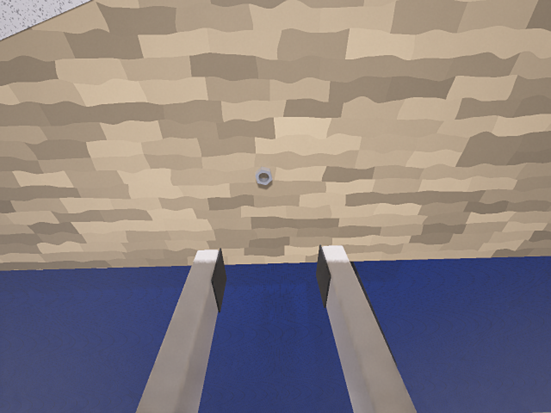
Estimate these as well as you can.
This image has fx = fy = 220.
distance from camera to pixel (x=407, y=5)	5.2 inches.
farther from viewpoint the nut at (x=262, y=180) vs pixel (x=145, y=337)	Pixel (x=145, y=337).
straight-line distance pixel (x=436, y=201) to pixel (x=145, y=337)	87.8 inches.
